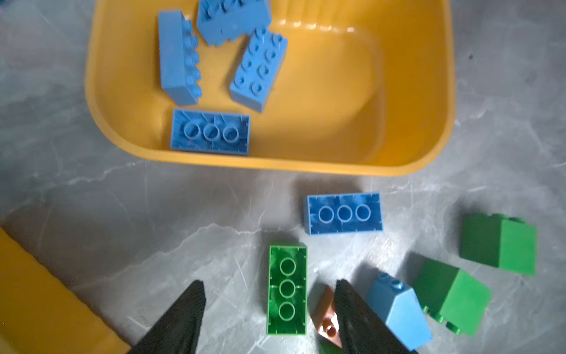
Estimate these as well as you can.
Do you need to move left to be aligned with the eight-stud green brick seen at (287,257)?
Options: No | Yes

No

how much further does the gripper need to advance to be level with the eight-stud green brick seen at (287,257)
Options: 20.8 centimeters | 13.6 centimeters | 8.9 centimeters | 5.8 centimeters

5.8 centimeters

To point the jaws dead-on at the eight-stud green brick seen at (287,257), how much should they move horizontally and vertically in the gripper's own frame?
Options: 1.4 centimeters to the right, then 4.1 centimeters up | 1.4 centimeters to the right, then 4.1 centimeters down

1.4 centimeters to the right, then 4.1 centimeters down

